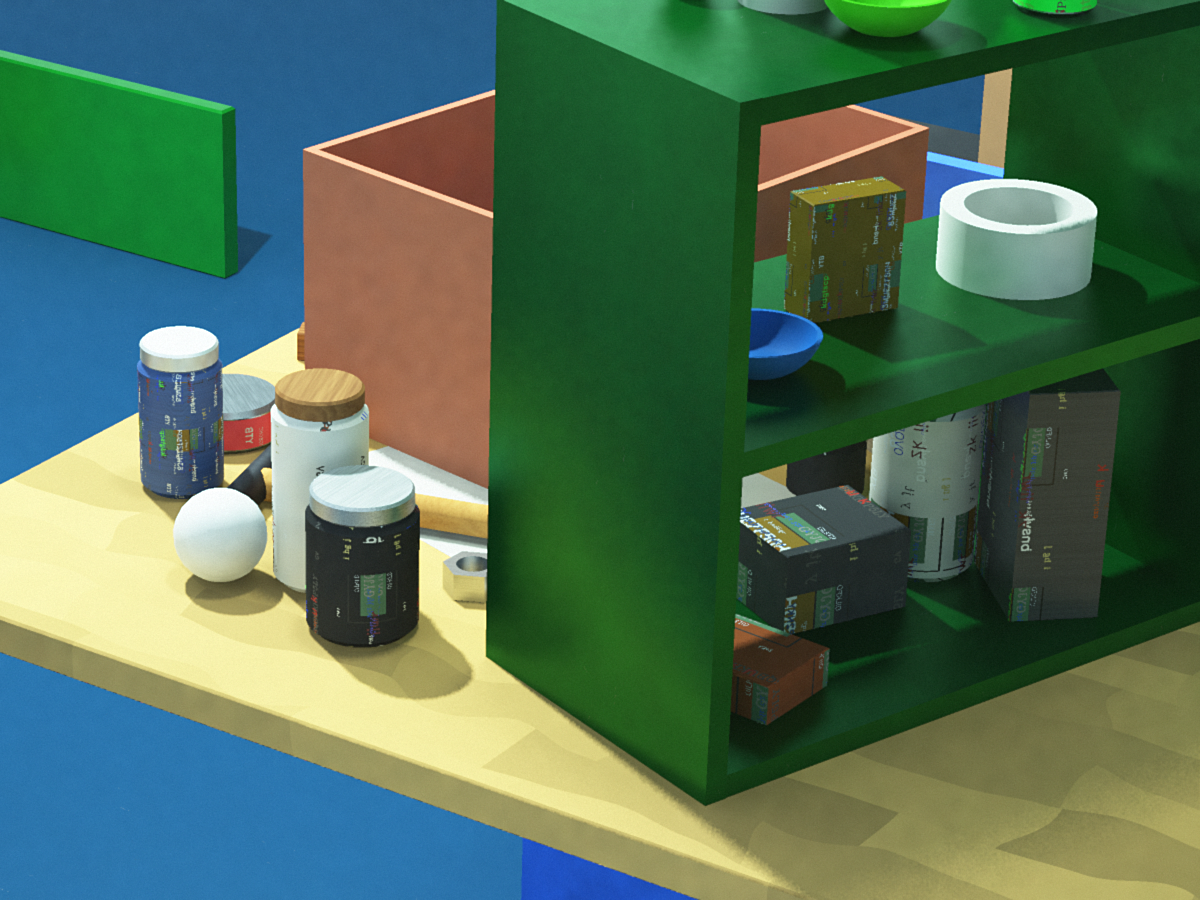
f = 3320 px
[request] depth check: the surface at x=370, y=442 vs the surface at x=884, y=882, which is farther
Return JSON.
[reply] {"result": "surface at x=370, y=442"}
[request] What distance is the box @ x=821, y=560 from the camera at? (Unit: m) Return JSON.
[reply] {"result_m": 2.28}
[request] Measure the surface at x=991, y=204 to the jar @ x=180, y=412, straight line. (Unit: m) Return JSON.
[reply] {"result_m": 0.62}
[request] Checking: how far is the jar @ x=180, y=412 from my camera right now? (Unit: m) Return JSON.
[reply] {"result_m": 2.46}
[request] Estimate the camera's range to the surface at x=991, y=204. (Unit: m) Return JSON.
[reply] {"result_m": 2.32}
